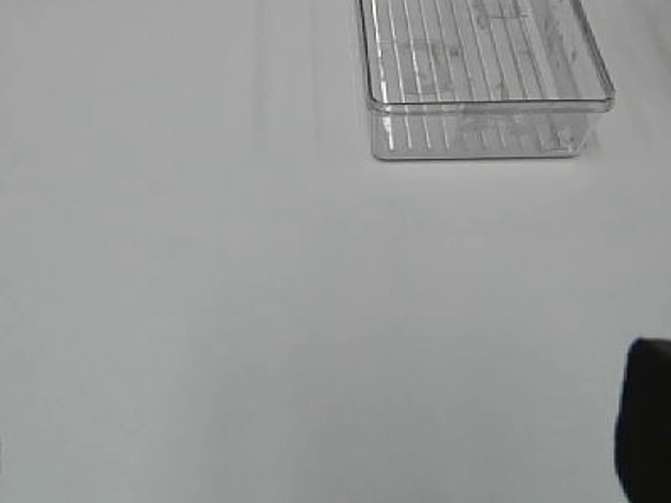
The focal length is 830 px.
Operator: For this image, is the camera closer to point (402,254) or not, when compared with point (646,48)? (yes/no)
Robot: yes
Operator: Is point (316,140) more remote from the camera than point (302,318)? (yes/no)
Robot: yes
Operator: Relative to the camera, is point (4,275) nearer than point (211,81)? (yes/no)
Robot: yes
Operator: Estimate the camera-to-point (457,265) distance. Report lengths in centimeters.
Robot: 43.6 centimeters
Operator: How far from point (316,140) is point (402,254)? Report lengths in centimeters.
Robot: 9.2 centimeters
